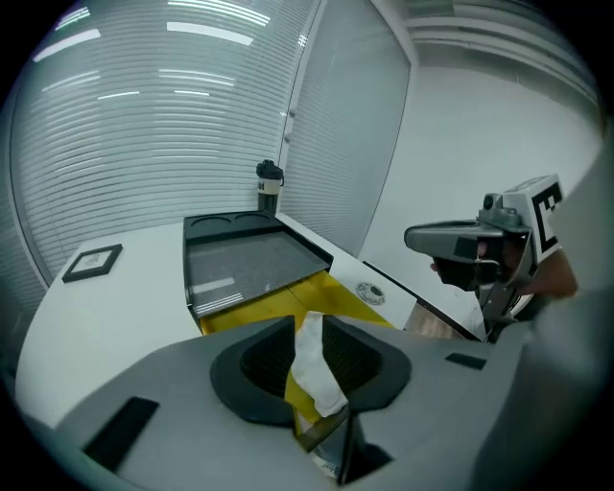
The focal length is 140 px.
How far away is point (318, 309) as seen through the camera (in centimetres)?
21.2

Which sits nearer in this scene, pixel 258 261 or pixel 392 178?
pixel 258 261

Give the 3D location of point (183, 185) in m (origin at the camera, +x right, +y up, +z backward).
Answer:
(-0.385, 0.185, -0.349)

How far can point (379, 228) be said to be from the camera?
129.8 centimetres

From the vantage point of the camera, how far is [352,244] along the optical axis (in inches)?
50.56

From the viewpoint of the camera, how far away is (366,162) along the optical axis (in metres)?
0.863

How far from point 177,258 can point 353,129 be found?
0.957 meters

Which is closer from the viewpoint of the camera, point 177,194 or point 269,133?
point 177,194

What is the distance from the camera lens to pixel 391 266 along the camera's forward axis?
1.285 metres

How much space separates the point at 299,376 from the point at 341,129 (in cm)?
90.2

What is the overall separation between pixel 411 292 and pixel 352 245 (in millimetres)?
753

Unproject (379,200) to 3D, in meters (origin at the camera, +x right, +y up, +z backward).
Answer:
(0.666, 0.412, -1.238)

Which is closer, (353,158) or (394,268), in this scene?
(353,158)

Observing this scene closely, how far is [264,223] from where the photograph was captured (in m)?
0.296

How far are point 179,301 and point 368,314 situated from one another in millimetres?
280

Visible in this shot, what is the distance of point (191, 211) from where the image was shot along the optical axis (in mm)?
400

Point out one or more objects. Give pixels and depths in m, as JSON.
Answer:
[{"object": "white crumpled paper", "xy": [313, 370], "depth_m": 0.131}, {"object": "box", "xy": [249, 265], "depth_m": 0.196}]

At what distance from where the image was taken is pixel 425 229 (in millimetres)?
127
